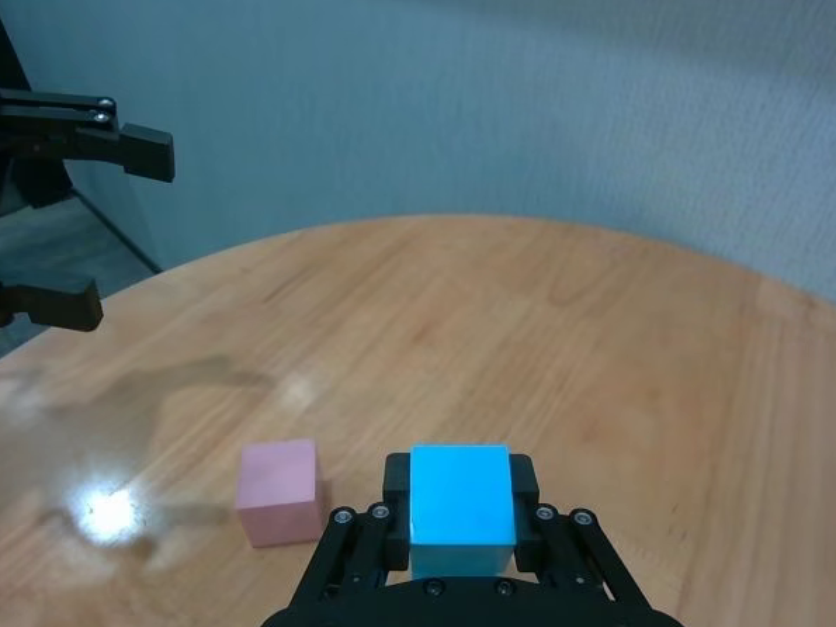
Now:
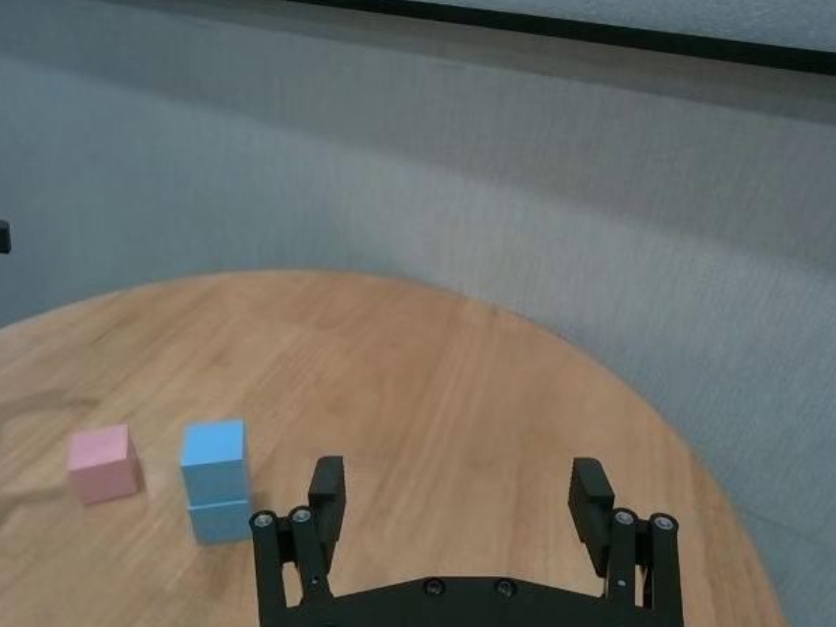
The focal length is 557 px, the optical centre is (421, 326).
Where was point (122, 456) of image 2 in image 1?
[310, 493]
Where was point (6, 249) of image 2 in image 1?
[169, 177]
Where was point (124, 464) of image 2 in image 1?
[311, 504]
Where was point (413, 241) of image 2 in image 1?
[686, 187]
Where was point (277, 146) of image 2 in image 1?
[499, 50]
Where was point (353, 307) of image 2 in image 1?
[596, 275]
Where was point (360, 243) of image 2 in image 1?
[599, 186]
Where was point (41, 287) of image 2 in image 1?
[216, 212]
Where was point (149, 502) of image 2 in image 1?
hidden
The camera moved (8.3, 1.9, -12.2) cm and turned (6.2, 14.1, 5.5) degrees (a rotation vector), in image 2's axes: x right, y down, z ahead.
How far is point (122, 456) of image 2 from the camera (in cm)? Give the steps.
Match in image 1: (310, 493)
Lens distortion: small
With the camera's turn undone = (310, 493) rotated by (-6.2, -14.1, -5.5) degrees = (171, 597)
Disparity in y = 597 - 456 = 141 px
Pixels from centre = 597 - 326 = 271 px
Depth = (focal length * move down - pixels from centre * move ahead) / disparity = (557 * 1.9 - 271 * (-12.2)) / 141 = (1058.3 - (-3306.2)) / 141 = 4364.5 / 141 = 31.0 cm
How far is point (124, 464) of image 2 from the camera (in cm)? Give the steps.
Match in image 1: (311, 504)
Lens distortion: small
With the camera's turn undone = (311, 504) rotated by (-6.2, -14.1, -5.5) degrees = (173, 610)
Disparity in y = 610 - 464 = 146 px
Pixels from centre = 610 - 326 = 284 px
Depth = (focal length * move down - pixels from centre * move ahead) / disparity = (557 * 1.9 - 284 * (-12.2)) / 146 = (1058.3 - (-3464.8)) / 146 = 4523.1 / 146 = 31.0 cm
